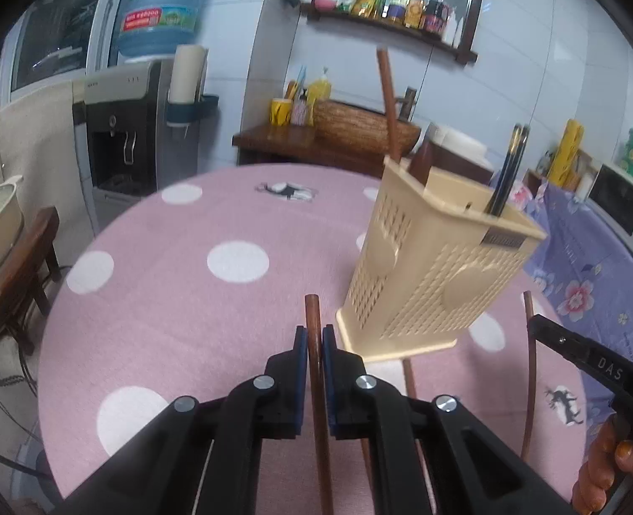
the point at 320,213 distance from lens:
40.1 centimetres
the point at 348,312 distance from lens:
22.4 centimetres
the point at 429,285 distance from lens:
15.2 centimetres
the point at 153,200 distance from lens:
34.2 centimetres
the point at 373,411 distance from lens:
6.5 centimetres
